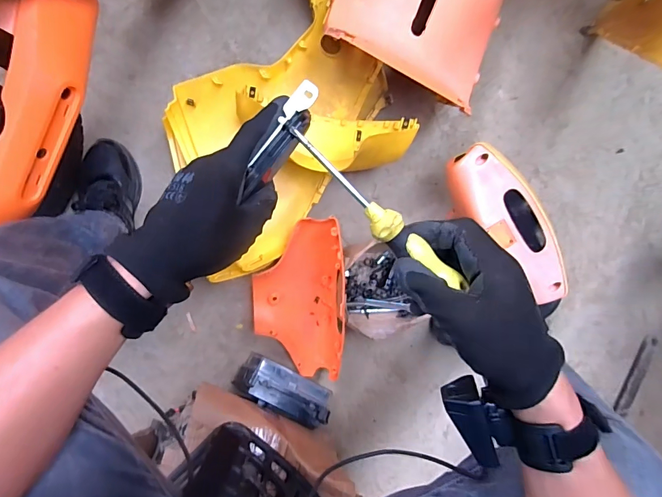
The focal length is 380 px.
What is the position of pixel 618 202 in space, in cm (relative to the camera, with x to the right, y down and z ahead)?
(65.1, -10.3, 91.5)

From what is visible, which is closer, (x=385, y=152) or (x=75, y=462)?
(x=75, y=462)

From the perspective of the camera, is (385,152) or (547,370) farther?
(385,152)

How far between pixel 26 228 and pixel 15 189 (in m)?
0.069

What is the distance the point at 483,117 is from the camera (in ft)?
2.784

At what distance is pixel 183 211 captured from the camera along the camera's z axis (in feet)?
0.844

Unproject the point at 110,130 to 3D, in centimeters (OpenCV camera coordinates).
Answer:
(-41.2, -21.9, 67.4)

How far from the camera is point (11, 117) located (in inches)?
15.93

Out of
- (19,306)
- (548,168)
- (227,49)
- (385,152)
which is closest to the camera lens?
(19,306)

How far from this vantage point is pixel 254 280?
0.689 metres

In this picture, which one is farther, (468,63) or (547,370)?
(468,63)

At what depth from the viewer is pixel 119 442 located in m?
0.318

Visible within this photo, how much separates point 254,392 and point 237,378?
53 millimetres

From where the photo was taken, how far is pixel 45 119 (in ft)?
1.405

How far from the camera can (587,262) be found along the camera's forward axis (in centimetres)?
90.1

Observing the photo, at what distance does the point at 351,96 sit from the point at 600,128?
0.587 metres

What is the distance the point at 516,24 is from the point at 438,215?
447 mm

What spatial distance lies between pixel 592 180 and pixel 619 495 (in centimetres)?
82.0

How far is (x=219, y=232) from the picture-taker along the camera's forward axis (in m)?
0.270

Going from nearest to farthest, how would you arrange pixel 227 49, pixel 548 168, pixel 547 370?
pixel 547 370 → pixel 227 49 → pixel 548 168

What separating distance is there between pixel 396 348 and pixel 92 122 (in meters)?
0.741

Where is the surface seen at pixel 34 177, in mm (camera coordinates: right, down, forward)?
(-375, -90, 452)

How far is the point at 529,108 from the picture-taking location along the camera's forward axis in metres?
0.866
